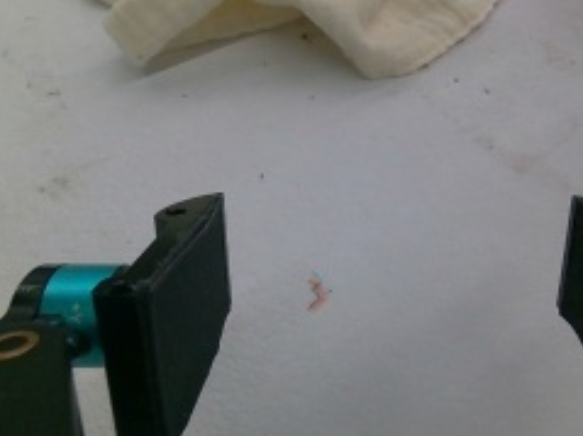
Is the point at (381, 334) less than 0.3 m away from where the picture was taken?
yes

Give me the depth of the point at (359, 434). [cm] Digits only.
14.5

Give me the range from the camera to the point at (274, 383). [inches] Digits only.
6.1

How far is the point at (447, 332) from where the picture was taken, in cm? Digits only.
16.1

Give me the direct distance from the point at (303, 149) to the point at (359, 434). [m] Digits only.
0.110

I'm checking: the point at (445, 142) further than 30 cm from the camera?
no

